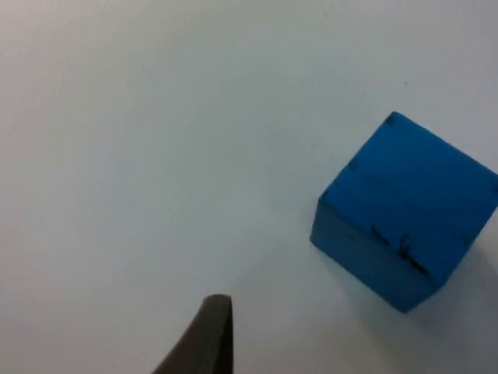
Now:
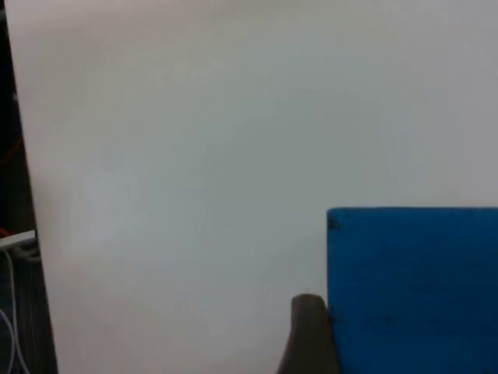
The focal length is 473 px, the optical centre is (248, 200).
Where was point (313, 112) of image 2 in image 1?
[111, 26]
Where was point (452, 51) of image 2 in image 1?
out of view
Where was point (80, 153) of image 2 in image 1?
out of view
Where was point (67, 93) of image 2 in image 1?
out of view
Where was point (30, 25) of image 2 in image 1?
out of view
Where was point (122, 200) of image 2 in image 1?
out of view
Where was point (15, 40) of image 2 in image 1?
out of view
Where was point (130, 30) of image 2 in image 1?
out of view
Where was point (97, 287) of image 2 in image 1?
out of view
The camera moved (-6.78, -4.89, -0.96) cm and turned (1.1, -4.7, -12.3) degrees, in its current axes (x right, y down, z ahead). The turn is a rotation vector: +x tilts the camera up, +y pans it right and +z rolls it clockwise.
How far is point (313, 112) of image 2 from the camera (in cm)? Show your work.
In image 1: (111, 26)
Lens distortion: small
Without the rotation = (111, 26) rotated by (-1.1, 4.7, 12.3) degrees = (191, 19)
Disparity in x = 191 - 313 = -122 px
Pixels from centre = 191 - 248 = -57 px
Depth = (focal length × move right - pixels from centre × move ahead) / disparity = (473 × (-6.78) - (-57) × (-0.96)) / (-122) = (-3206.94 - 54.72) / (-122) = -3261.66 / (-122) = 26.7 cm
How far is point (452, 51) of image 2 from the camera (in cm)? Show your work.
In image 1: out of view, so can't triangulate
Estimated depth ≈ 28.8 cm
